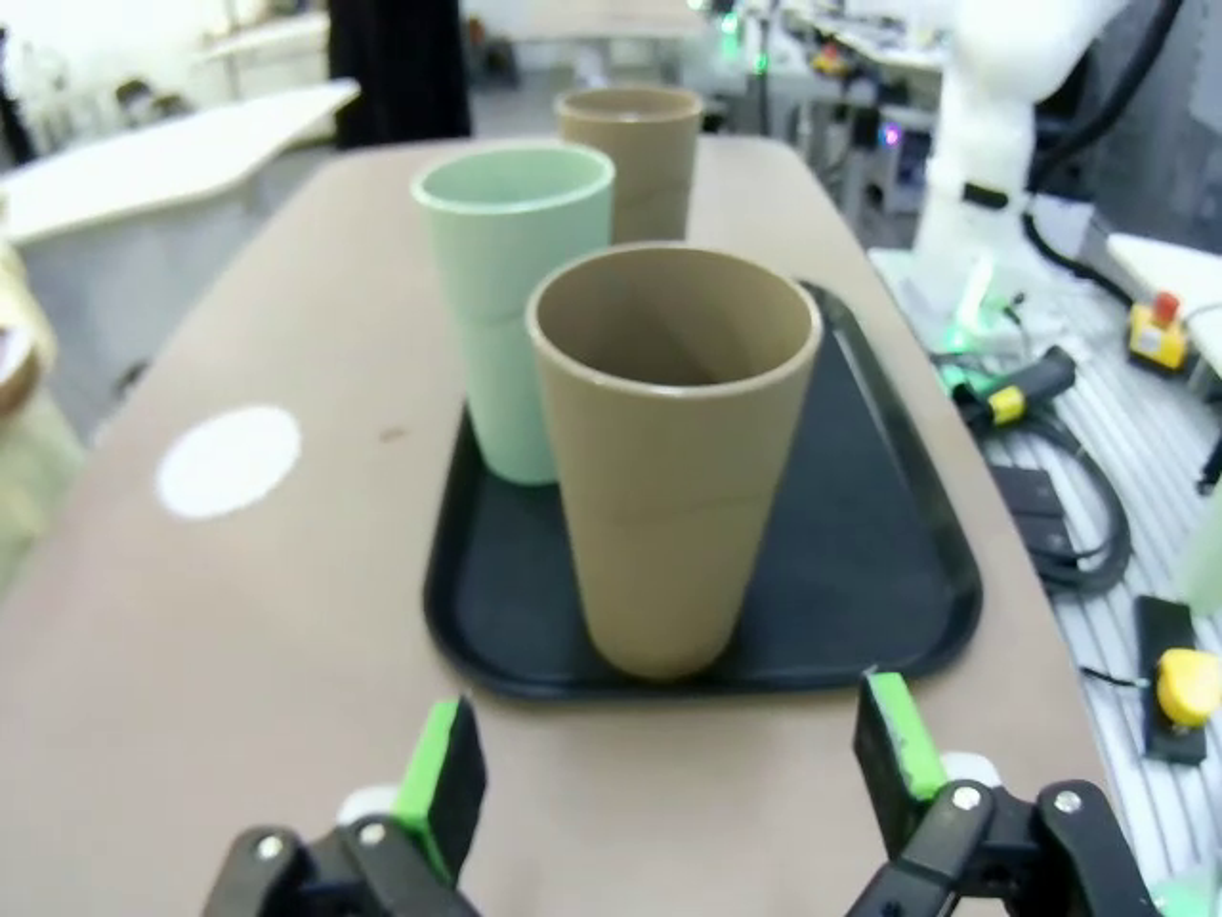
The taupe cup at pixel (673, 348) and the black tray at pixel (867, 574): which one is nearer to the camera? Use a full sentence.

Measured from the camera, the closer of the taupe cup at pixel (673, 348) and the black tray at pixel (867, 574) is the taupe cup.

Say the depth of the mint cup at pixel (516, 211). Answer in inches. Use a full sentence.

Looking through the camera, the mint cup at pixel (516, 211) is about 9.9 inches away.

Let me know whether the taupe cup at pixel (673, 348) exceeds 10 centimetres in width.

no

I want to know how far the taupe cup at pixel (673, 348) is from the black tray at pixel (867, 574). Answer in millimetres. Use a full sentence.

The 3D distance between the taupe cup at pixel (673, 348) and the black tray at pixel (867, 574) comes to 159 millimetres.

